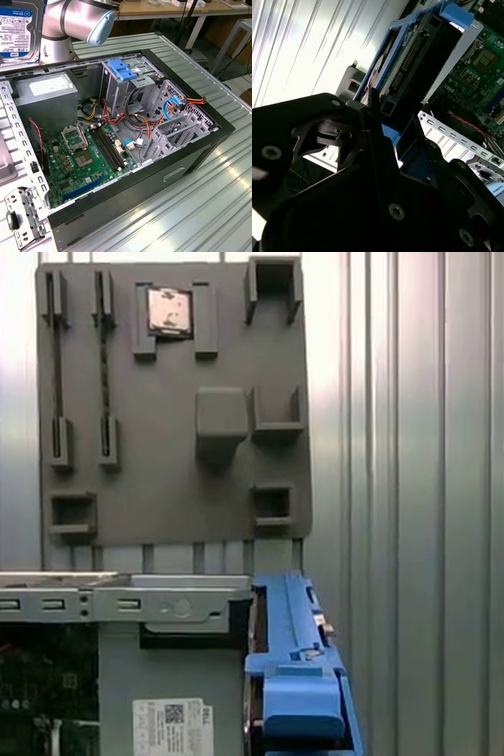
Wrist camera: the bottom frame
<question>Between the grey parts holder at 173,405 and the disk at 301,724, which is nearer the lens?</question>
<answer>It looks like the disk is nearer.</answer>
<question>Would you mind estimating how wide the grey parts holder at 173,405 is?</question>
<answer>Looks like 20.0 centimetres.</answer>
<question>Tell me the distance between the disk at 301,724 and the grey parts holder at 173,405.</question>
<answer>37.9 centimetres or so.</answer>
